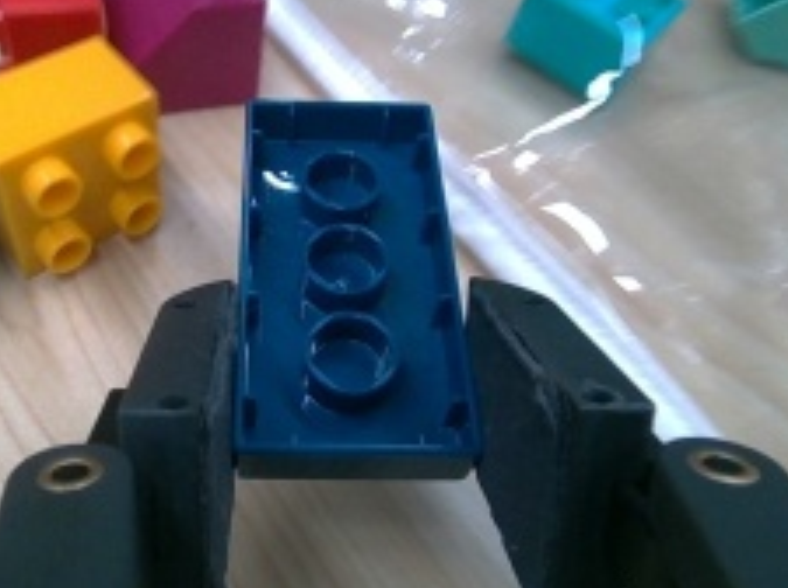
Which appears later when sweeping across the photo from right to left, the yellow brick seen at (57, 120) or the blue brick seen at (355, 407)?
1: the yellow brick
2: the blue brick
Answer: 1
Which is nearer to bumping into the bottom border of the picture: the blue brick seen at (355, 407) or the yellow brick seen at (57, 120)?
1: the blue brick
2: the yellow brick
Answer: 1
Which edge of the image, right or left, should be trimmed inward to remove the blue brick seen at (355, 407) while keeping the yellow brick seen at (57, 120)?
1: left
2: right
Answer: 2
